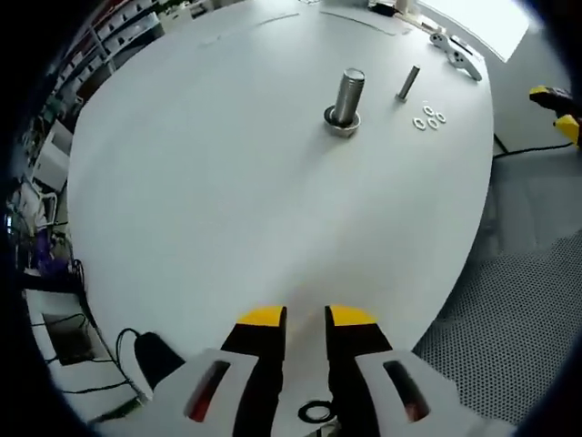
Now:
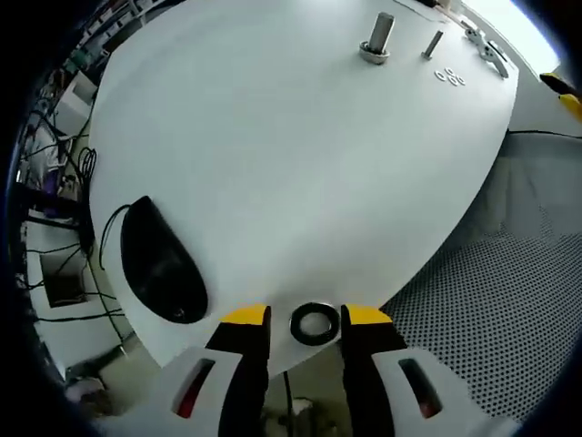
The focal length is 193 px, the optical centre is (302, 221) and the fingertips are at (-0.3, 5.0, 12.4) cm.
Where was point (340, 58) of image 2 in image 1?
[308, 136]
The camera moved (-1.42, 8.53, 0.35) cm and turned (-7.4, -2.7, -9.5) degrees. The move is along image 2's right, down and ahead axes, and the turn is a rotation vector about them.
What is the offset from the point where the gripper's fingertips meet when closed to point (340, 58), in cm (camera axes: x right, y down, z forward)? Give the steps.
Same point in image 1: (308, 136)
Lens distortion: too large to triangulate
Depth by eye: about 15.6 cm
Right of the camera: about 4.3 cm
Down from the camera: about -18.3 cm
From the fingertips = (right, down, depth) - fingertips = (4.3, -18.3, 15.6) - (-0.3, 5.0, 12.4) = (4.6, -23.3, 3.2) cm
Between the fingers? no
